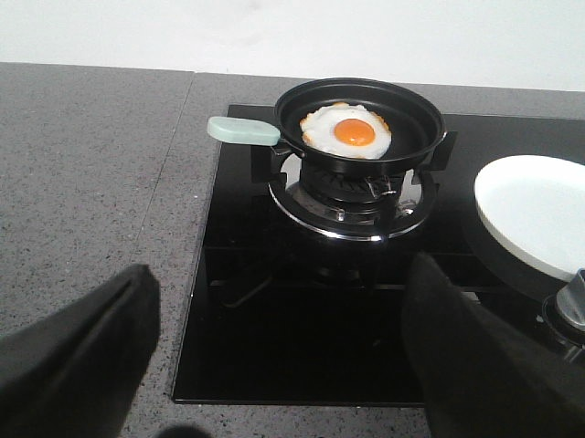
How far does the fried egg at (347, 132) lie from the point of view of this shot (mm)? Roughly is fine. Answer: About 429 mm.
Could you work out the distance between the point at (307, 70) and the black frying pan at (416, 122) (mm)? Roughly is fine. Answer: That's roughly 282 mm.
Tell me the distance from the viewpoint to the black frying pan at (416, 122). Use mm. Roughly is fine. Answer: Close to 463 mm.
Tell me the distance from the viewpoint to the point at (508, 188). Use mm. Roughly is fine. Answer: It's about 493 mm away.
